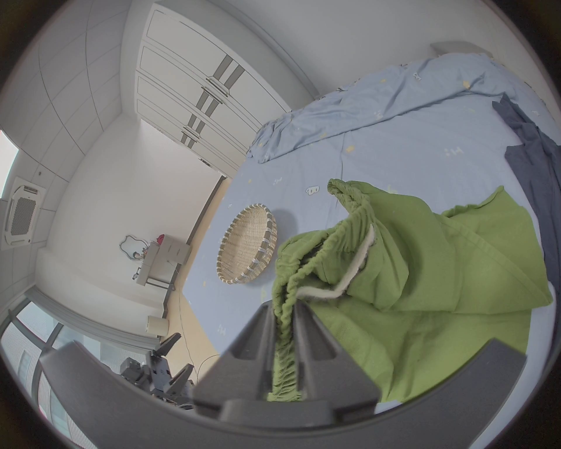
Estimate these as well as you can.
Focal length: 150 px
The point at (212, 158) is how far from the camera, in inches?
It's roughly 75 in from the lens.

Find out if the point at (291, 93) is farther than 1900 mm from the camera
no

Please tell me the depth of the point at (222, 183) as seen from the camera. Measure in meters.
About 3.54 m from the camera.

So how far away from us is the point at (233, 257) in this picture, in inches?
Depth: 22 in.

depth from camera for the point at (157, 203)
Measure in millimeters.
It's roughly 2431 mm from the lens.

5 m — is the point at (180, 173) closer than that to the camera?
yes

